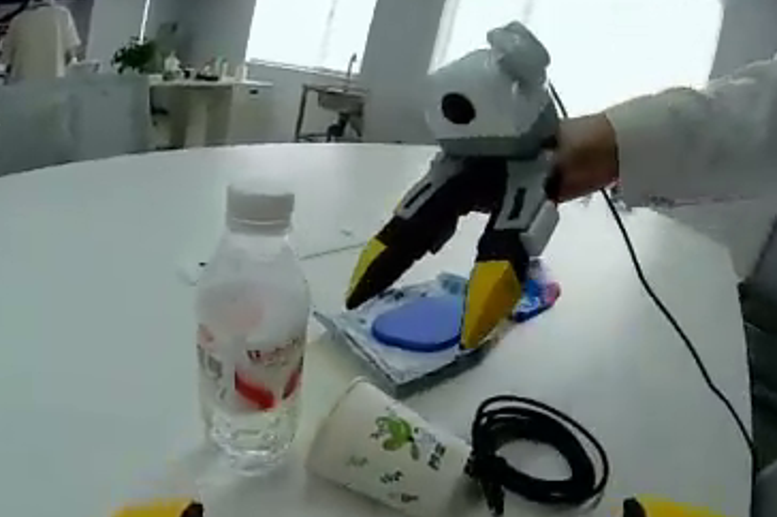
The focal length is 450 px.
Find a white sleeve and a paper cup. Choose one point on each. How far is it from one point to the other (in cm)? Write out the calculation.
White sleeve: at (754, 144), depth ~ 23.7 cm
Paper cup: at (374, 447), depth ~ 23.8 cm
Difference across the image ~ 32.9 cm
Depth difference = 23.8 - 23.7 = 0.1 cm
Total distance = sqrt(difference across the image**2 + depth difference**2) = sqrt(32.9**2 + 0.1**2) = 32.9 cm
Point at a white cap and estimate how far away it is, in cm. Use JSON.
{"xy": [257, 206], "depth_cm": 18.6}
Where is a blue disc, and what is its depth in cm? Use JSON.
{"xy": [423, 325], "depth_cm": 44.5}
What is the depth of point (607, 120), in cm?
28.6
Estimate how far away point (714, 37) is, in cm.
167.1
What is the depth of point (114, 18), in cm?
364.5
